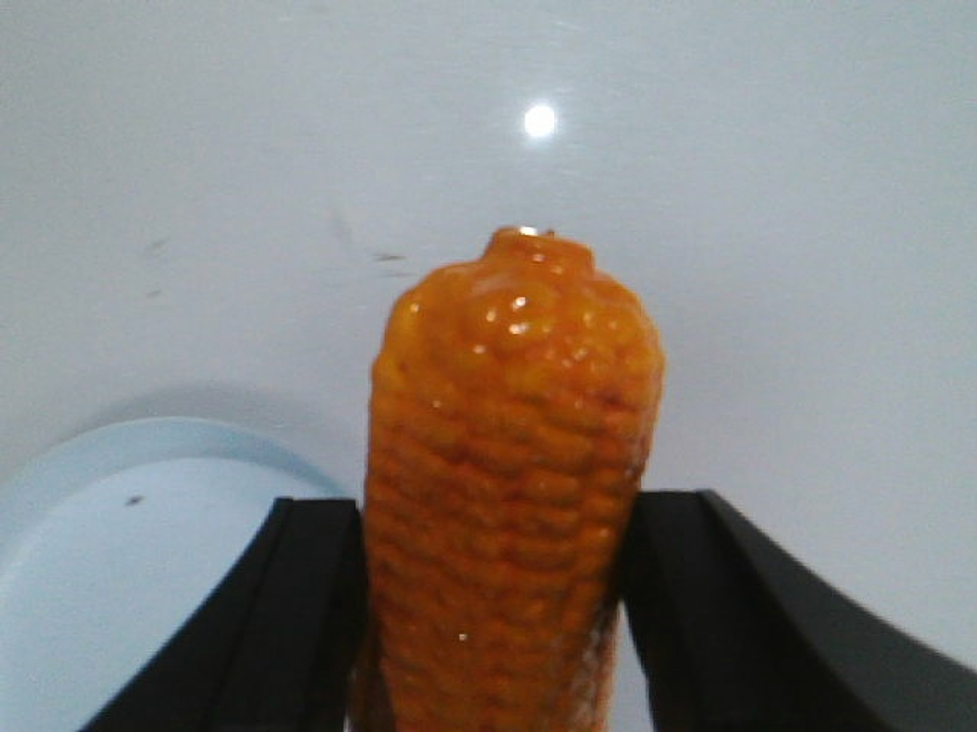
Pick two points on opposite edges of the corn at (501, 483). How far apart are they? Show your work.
Physical span ≈ 3.7 cm
Endpoints: (367, 475), (634, 492)
Span in pixels = √((634 − 367)² + (492 − 475)²) = 268 px
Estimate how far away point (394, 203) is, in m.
0.269
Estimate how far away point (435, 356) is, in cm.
9.4
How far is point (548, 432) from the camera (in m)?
0.093
